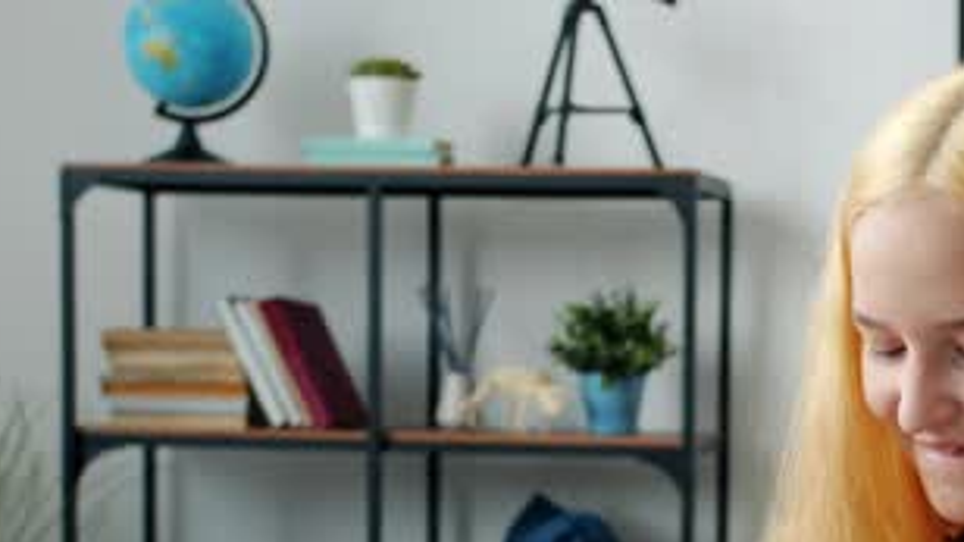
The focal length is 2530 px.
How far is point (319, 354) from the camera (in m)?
4.12
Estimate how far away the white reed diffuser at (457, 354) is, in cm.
415.0
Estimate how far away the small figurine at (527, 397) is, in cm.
417.4
